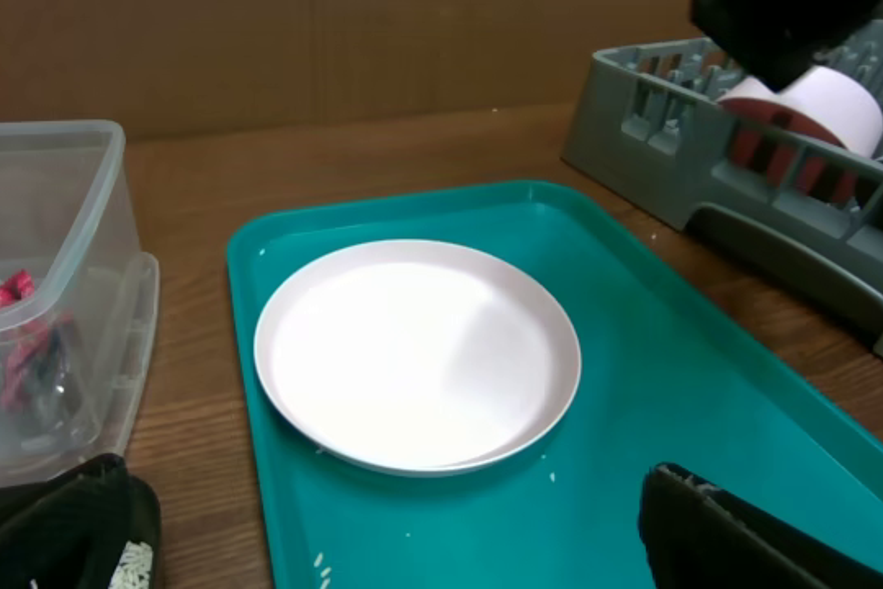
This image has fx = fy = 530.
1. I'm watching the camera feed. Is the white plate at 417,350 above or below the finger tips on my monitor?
above
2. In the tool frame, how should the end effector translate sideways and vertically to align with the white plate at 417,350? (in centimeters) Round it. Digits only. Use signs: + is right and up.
(2, -10)
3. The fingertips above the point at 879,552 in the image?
yes
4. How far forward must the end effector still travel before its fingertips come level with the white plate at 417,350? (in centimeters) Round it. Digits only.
20
